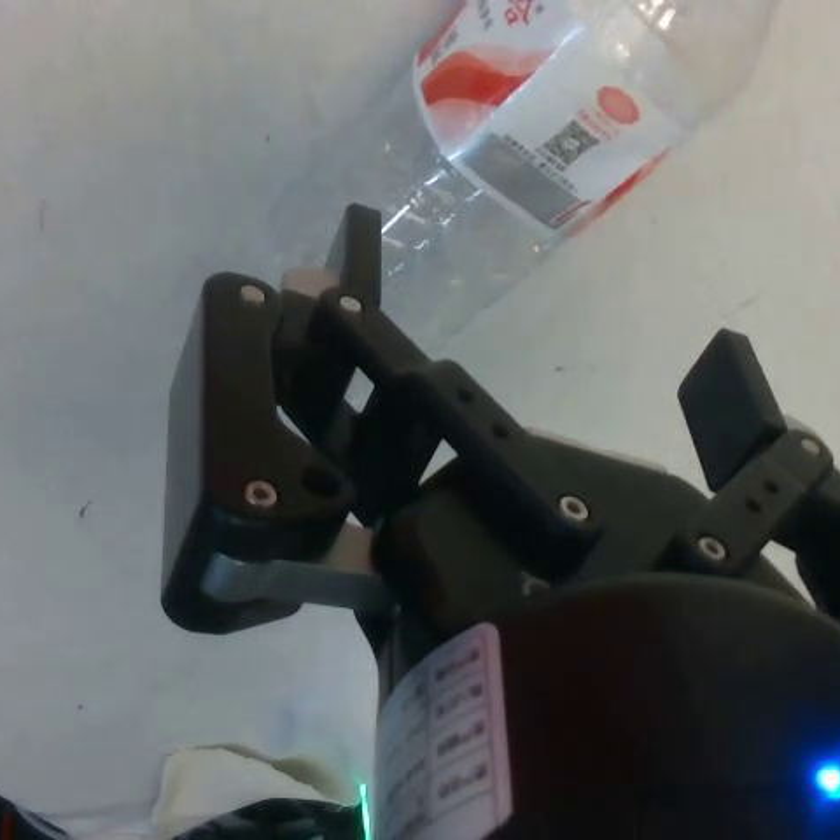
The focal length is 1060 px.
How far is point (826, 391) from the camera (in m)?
0.47
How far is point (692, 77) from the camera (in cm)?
27.4
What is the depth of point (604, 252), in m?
0.39
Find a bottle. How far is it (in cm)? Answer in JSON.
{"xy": [527, 118], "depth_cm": 27.8}
